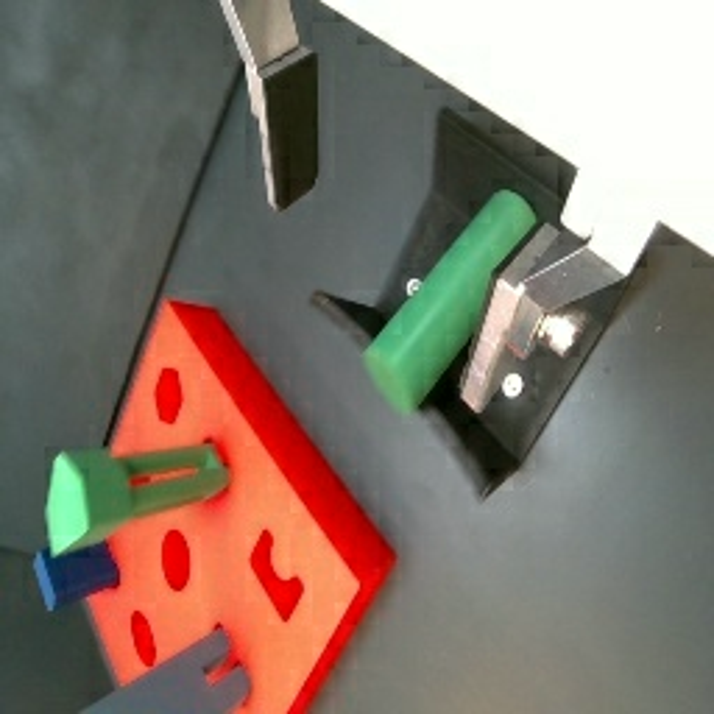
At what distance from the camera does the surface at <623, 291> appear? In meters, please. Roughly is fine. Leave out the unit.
0.21
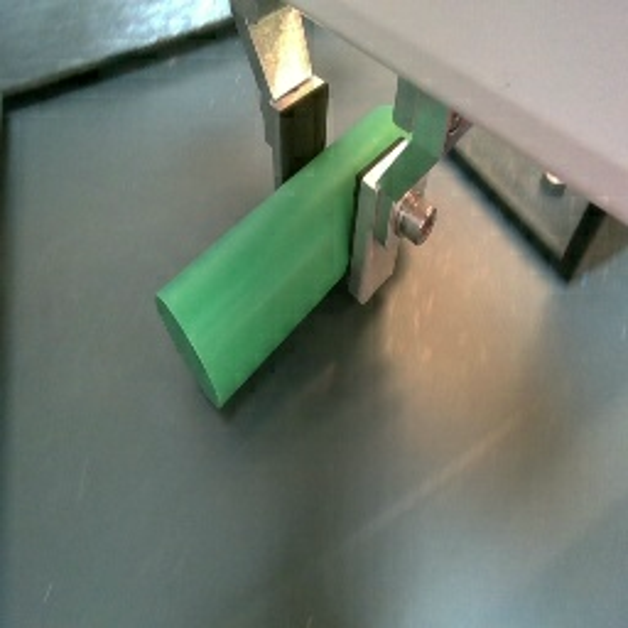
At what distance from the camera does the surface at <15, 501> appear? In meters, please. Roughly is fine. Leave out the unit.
0.12
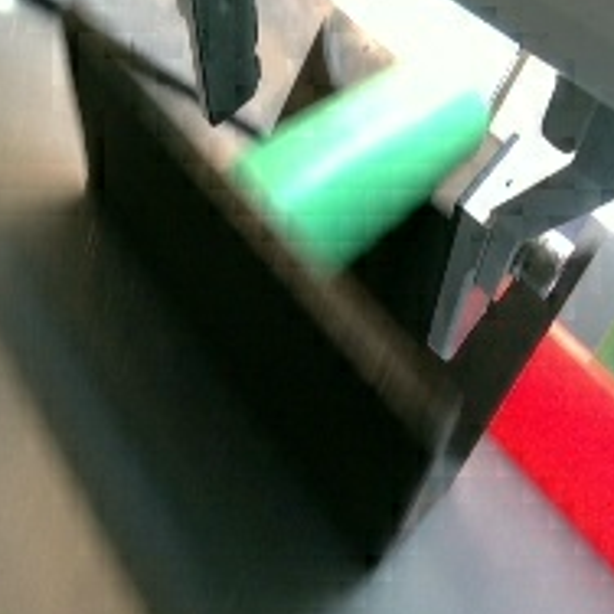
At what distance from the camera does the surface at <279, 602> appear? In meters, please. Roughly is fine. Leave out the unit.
0.09
